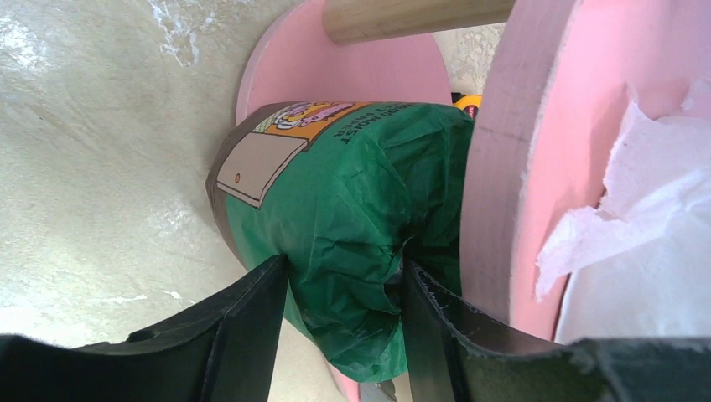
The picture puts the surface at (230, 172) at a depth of 6.8 in.
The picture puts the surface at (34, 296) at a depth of 7.3 in.
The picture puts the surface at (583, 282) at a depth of 3.9 in.
